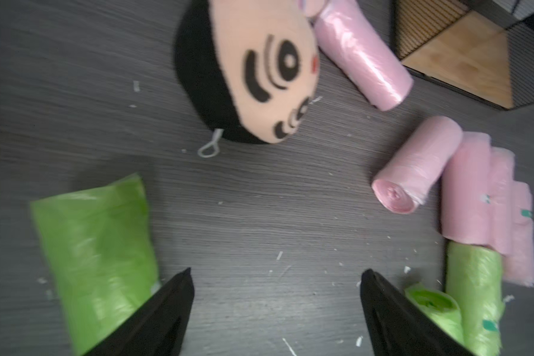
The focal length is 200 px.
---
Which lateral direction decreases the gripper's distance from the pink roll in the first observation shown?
right
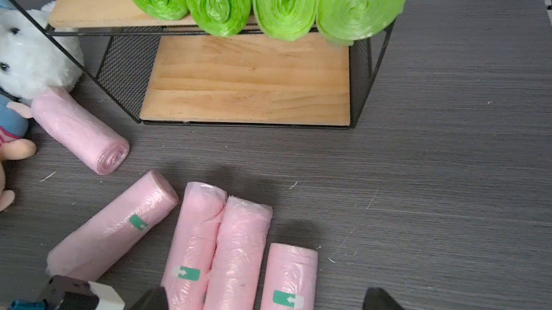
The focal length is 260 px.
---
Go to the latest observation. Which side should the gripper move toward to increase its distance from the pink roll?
right
